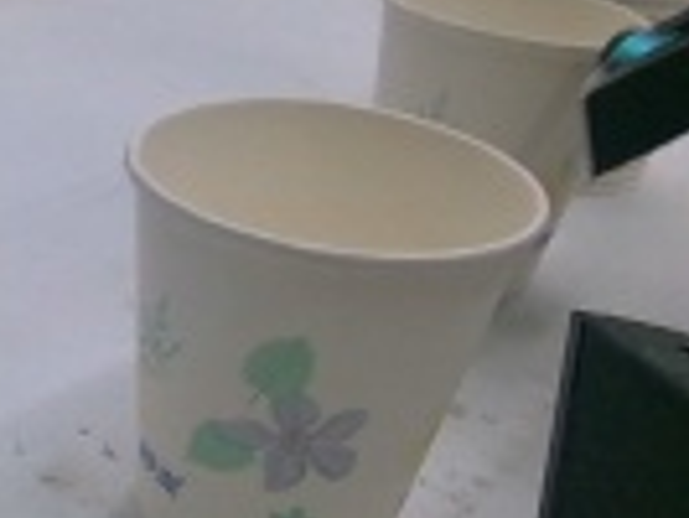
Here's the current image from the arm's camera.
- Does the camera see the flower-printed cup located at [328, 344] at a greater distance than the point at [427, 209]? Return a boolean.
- false
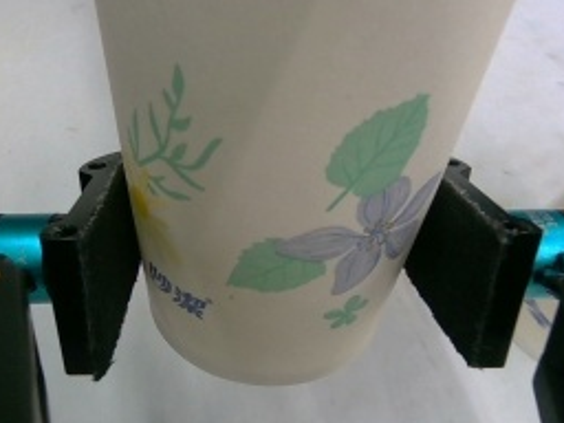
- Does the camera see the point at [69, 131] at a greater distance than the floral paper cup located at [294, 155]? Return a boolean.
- true
